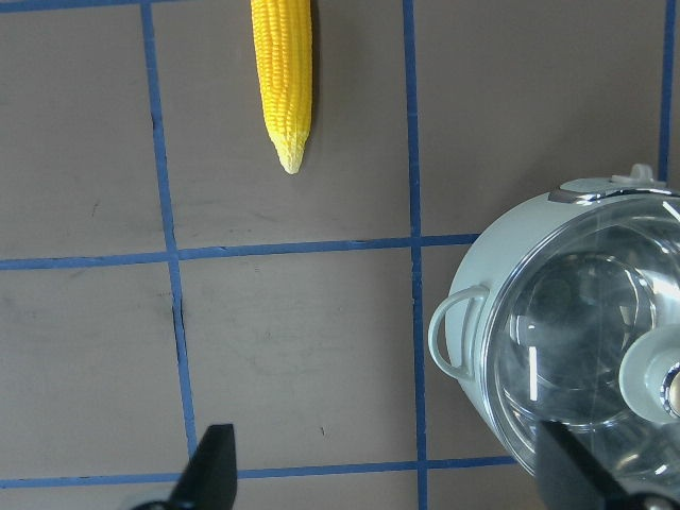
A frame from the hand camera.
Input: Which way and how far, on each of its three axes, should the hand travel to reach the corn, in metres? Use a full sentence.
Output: In the end effector's own frame, reaching the corn takes a move of 0.063 m left, 0.185 m up and 0.278 m forward.
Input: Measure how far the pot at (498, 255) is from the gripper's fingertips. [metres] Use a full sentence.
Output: From the end effector fingertips to the pot it is 0.256 m.
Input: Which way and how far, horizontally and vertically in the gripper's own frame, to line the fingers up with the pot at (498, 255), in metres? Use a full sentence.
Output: To line the gripper up with the pot at (498, 255) in its own frame, it should move 0.109 m right and 0.034 m up.
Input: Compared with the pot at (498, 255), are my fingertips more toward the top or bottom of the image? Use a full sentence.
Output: The fingertips are closer to the bottom edge than the pot at (498, 255).
